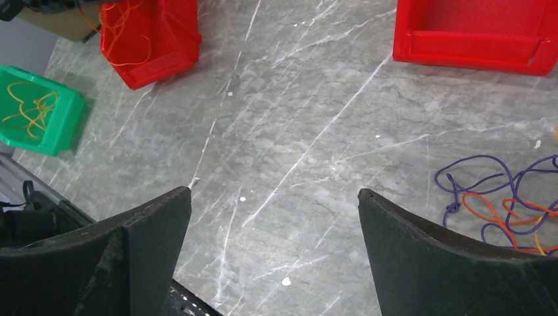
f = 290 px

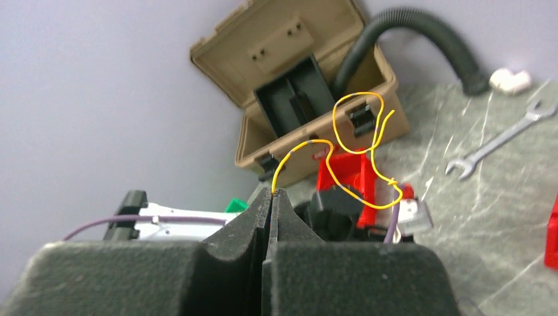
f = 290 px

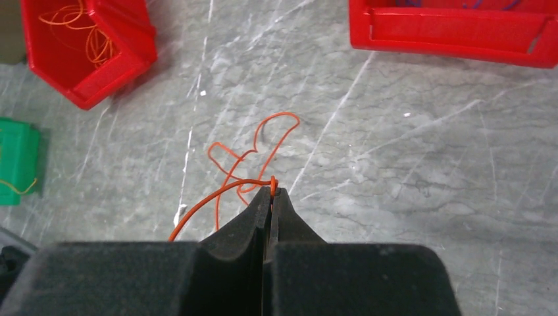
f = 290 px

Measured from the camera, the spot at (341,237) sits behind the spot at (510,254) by five centimetres.
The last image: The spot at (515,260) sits eighteen centimetres from the camera.
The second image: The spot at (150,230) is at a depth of thirty-eight centimetres.
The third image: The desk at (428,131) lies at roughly twenty-one centimetres from the camera.
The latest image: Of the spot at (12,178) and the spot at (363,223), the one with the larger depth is the spot at (12,178).
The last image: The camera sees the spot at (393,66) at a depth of twenty-two centimetres.
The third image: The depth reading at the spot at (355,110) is twenty-three centimetres.
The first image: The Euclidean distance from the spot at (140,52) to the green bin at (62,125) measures nineteen centimetres.
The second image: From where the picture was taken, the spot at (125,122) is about seventy-two centimetres away.
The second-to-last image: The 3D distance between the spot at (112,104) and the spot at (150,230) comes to forty-six centimetres.
